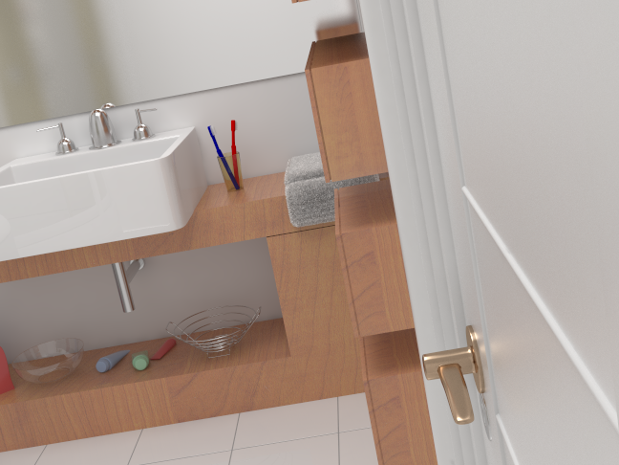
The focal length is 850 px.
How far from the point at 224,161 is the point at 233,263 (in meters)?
0.46

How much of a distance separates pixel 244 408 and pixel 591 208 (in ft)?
8.66

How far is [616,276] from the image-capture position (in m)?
0.29

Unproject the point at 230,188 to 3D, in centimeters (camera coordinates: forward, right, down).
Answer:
(284, -26, -15)

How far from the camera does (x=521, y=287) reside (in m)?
0.51

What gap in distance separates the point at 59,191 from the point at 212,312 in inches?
34.7

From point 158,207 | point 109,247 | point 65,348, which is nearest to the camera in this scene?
point 158,207

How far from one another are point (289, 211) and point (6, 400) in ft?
3.88

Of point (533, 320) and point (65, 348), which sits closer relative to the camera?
point (533, 320)

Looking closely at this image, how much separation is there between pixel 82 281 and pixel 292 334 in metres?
0.86

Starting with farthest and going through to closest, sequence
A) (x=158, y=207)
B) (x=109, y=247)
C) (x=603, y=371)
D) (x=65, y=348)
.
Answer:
(x=65, y=348), (x=109, y=247), (x=158, y=207), (x=603, y=371)

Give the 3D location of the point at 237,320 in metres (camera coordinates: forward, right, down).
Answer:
(3.03, -0.26, 0.31)

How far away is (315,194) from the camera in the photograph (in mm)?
2618

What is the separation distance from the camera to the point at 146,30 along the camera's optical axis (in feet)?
9.38

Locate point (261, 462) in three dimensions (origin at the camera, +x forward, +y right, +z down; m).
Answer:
(2.55, -0.14, 0.68)

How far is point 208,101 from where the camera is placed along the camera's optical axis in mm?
2932

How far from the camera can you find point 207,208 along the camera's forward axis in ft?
8.80

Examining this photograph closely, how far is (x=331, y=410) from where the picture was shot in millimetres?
2764

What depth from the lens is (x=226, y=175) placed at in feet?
9.26

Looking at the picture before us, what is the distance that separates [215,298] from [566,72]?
2880 mm

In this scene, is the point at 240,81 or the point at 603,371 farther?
the point at 240,81

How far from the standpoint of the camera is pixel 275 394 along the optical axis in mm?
2850

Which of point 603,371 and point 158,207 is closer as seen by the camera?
point 603,371
